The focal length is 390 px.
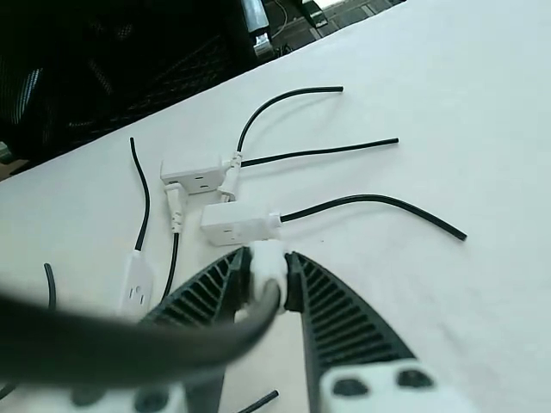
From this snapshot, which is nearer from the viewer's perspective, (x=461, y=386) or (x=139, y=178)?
(x=461, y=386)

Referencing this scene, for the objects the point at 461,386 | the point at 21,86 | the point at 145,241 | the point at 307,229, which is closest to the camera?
the point at 461,386

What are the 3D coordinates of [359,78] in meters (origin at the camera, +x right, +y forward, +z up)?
(0.067, 0.347, 0.114)

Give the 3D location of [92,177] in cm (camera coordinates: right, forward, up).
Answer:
(-18.3, 37.2, 2.8)

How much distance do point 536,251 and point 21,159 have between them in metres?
0.708

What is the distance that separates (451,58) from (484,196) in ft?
0.462

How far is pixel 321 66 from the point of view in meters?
0.369

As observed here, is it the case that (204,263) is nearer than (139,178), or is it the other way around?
(204,263)

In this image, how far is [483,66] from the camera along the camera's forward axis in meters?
0.317

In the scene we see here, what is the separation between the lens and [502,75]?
30.7 centimetres

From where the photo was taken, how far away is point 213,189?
320mm

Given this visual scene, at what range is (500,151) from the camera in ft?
0.891

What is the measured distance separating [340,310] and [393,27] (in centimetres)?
34.9

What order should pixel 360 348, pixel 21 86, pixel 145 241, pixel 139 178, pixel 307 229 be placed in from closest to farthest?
pixel 360 348 → pixel 307 229 → pixel 145 241 → pixel 139 178 → pixel 21 86

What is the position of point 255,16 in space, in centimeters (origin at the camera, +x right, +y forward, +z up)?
(-4.4, 58.7, 28.6)

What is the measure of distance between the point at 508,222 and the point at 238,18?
1.477ft

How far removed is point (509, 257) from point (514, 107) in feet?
0.401

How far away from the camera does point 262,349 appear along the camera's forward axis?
0.241 meters

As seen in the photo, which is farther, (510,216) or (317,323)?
(510,216)

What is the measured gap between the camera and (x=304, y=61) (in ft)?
1.249

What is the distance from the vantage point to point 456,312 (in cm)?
22.4

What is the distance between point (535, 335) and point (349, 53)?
277 millimetres

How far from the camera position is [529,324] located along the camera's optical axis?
211mm
